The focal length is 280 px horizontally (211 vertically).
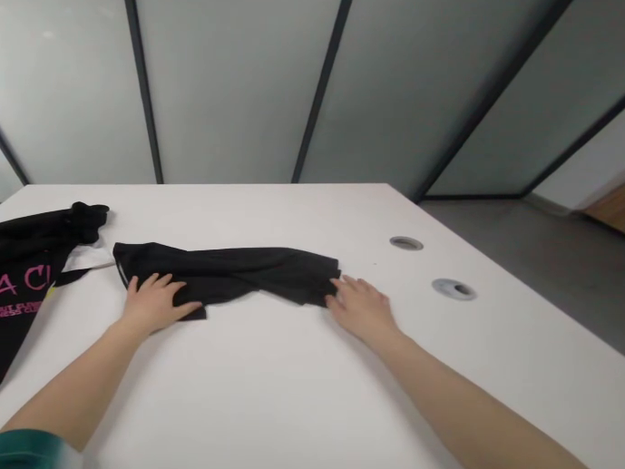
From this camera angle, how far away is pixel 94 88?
4.645 feet

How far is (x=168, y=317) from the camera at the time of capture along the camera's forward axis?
14.55 inches

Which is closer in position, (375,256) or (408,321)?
(408,321)

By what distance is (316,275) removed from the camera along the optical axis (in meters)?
0.576

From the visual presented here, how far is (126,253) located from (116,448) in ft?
1.181

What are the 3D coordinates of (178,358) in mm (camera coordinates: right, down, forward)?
(-179, 234, 346)

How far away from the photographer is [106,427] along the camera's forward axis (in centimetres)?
24.0

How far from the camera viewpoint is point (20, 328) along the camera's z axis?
0.942 ft

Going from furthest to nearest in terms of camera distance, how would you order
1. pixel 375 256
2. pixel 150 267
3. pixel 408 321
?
1. pixel 375 256
2. pixel 408 321
3. pixel 150 267

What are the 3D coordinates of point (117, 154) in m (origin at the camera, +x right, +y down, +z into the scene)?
(-1.277, -0.753, 1.687)

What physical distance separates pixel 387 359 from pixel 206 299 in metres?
0.282

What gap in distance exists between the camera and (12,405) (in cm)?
22.4

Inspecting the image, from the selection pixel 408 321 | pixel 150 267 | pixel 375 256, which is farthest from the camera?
pixel 375 256

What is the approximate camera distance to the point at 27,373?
0.853ft

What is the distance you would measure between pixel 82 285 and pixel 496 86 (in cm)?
249.7

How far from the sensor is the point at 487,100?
222.2 cm

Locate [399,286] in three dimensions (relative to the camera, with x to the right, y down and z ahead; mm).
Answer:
(154, 133, 614)

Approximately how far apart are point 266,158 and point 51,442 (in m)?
2.147

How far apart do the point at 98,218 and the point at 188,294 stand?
14.98 inches

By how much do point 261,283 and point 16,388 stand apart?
42.8cm

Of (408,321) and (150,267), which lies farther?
(408,321)

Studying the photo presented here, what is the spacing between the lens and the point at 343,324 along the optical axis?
18.36 inches
